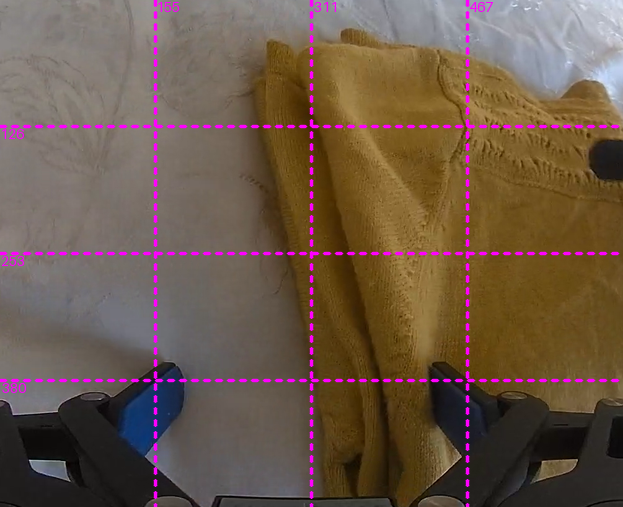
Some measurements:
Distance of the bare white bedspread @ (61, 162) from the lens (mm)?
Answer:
137
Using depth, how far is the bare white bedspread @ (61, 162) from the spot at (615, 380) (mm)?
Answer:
234
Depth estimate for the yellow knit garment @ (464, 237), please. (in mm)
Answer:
164
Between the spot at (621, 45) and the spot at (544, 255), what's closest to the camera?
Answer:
spot at (544, 255)
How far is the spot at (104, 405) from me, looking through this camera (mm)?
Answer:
89
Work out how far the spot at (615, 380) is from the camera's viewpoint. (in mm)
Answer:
163
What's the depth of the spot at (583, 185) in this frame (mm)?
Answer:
188
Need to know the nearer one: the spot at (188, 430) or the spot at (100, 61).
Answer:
spot at (188, 430)
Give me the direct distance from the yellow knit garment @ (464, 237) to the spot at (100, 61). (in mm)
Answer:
155
